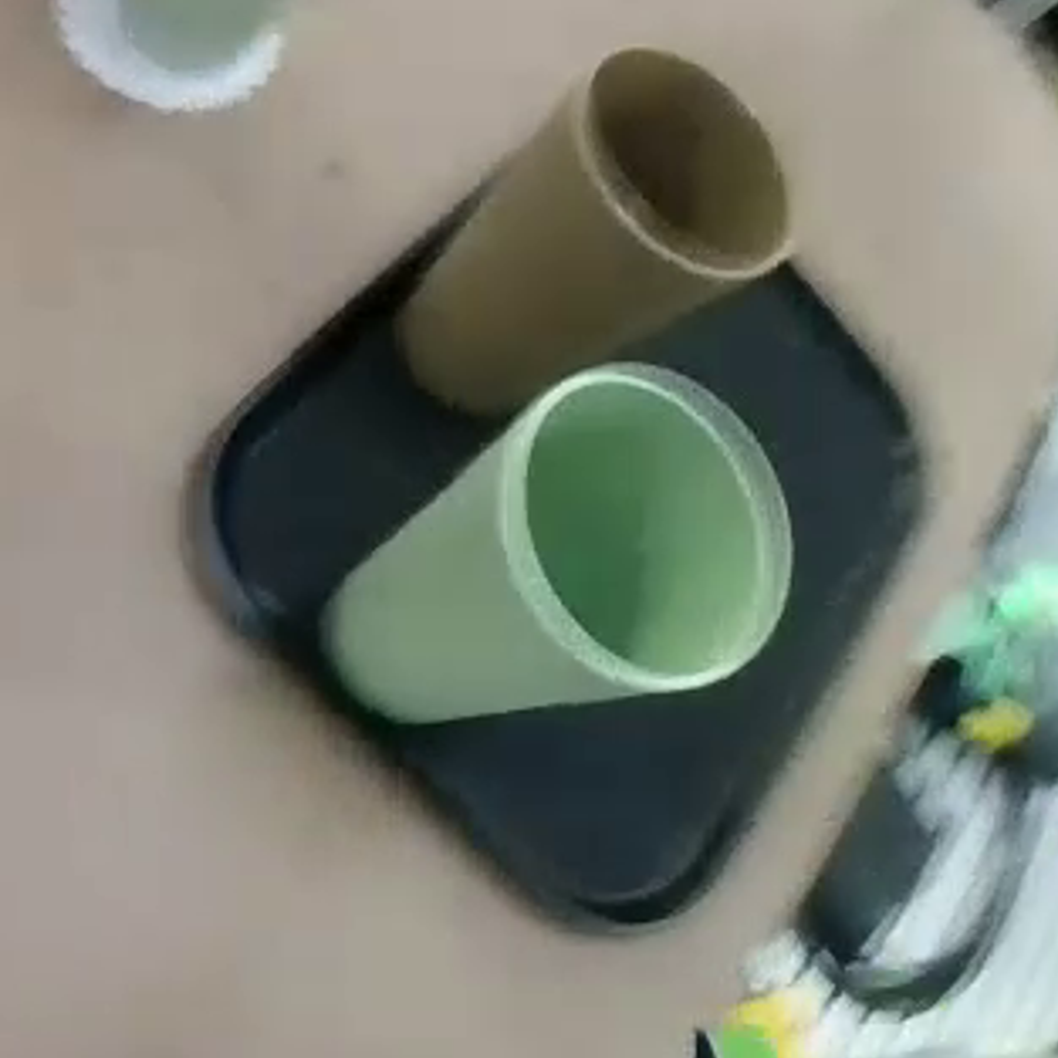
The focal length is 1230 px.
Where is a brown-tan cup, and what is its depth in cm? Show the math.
Position in the image: (501, 326)
Opposite edges: (529, 143), (635, 336)
Size in the image = sqrt((635 - 529)^2 + (336 - 143)^2) = 220 px
Physical size ≈ 7.0 cm
Depth = focal length * physical size / size in the image = 1230 * 7.0 / 220 = 39.1 cm
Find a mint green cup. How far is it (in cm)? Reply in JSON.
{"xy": [606, 556], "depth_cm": 37.4}
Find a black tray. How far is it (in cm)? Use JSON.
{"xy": [606, 809], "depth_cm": 46.8}
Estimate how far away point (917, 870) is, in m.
0.721
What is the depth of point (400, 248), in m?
0.473
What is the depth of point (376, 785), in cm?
43.5
